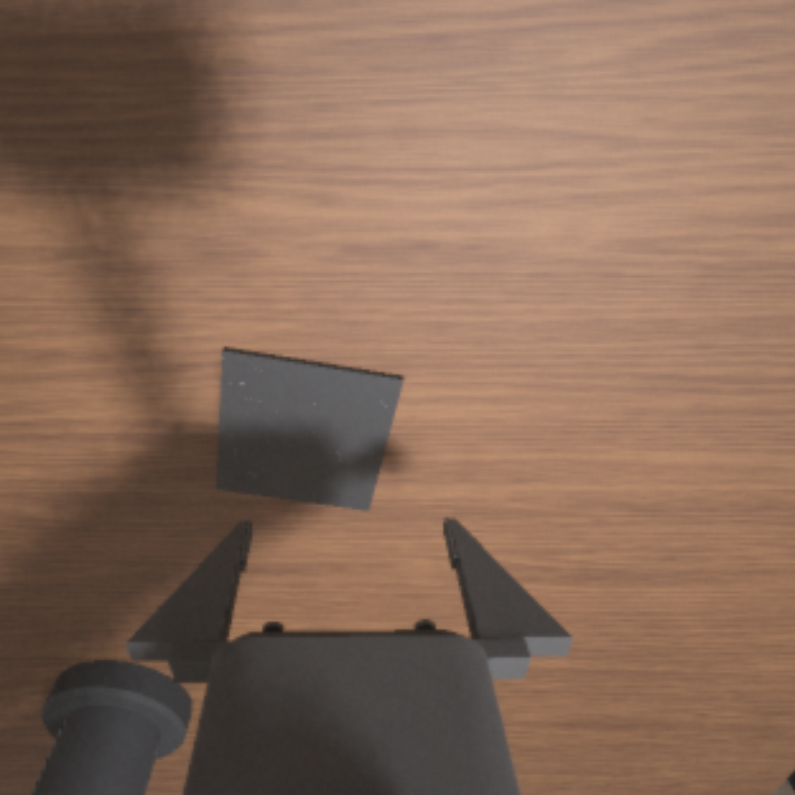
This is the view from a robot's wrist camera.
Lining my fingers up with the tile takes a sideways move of 0.019 metres to the left.
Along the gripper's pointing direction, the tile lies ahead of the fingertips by 0.063 metres.
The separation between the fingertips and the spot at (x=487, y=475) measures 0.096 metres.
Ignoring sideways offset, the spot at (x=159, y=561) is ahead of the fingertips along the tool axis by 0.069 metres.
